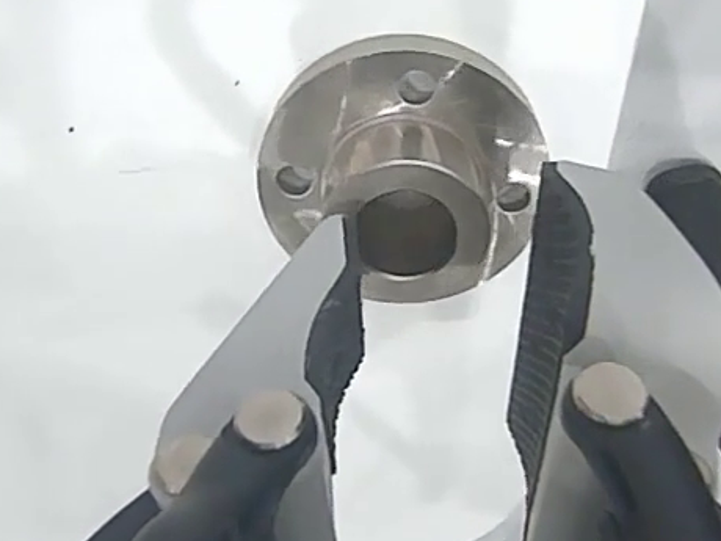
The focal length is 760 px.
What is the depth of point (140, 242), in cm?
16.0
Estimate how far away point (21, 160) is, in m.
0.149
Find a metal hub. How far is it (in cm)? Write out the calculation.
Location: (411, 138)
Edge pixels: (373, 298), (425, 38)
Apparent size = √((425 - 373)² + (298 - 38)²) = 265 px
Real size ≈ 4.7 cm
Distance = focal length · real size / apparent size = 760 · 4.7 / 265 = 13.5 cm
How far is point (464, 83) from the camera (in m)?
0.134
